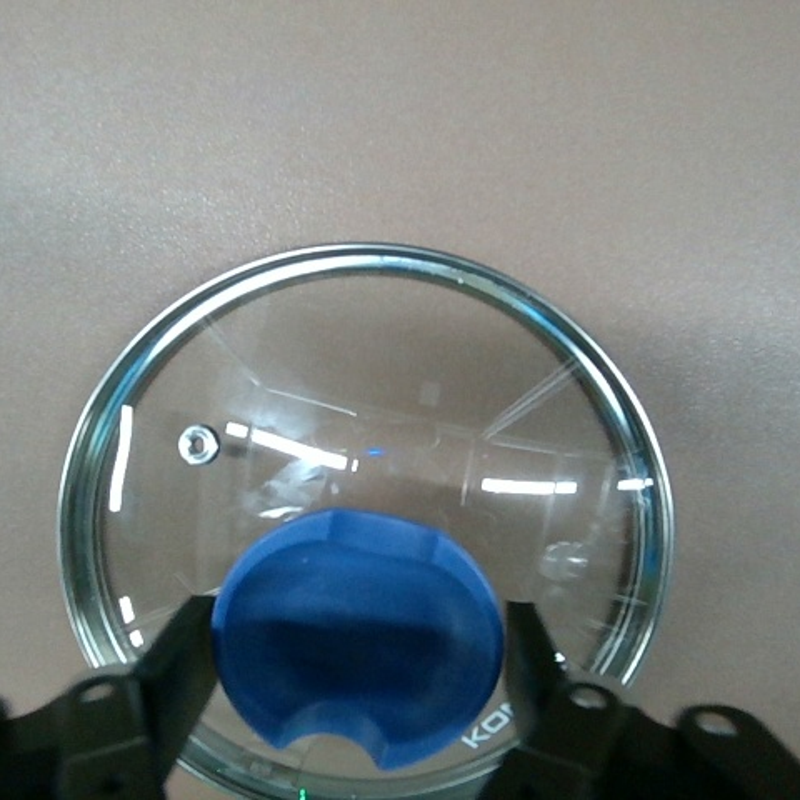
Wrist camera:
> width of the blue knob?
Around 60 mm.
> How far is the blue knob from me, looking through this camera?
Around 136 mm.
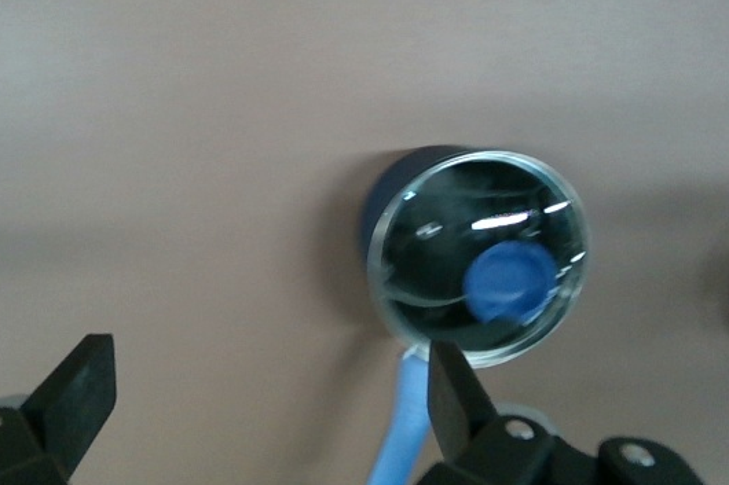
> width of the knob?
Around 64 mm.
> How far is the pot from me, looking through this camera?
Around 439 mm.
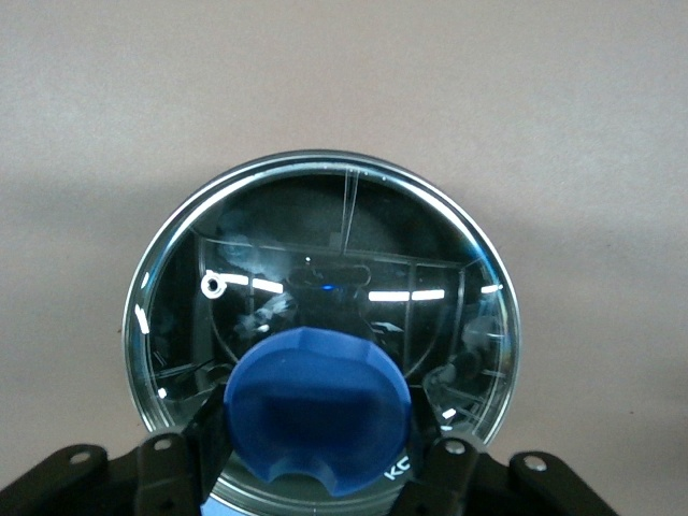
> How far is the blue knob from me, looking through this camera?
Around 137 mm.
